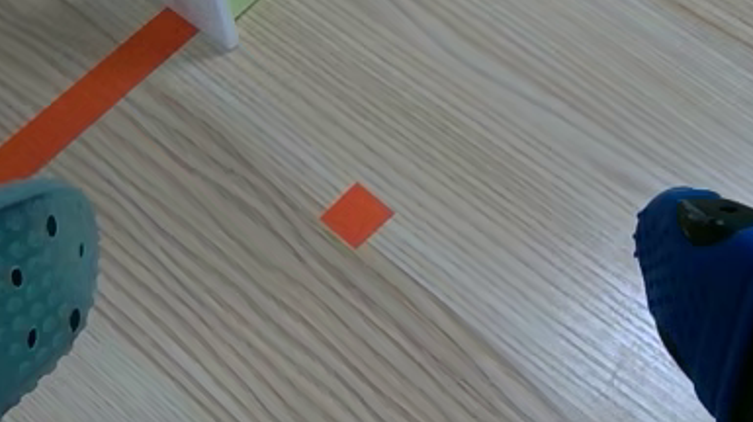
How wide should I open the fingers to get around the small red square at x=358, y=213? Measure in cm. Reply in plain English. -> My estimate is 2.0 cm.
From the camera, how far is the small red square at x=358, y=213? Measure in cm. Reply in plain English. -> I'd say 28.7 cm.
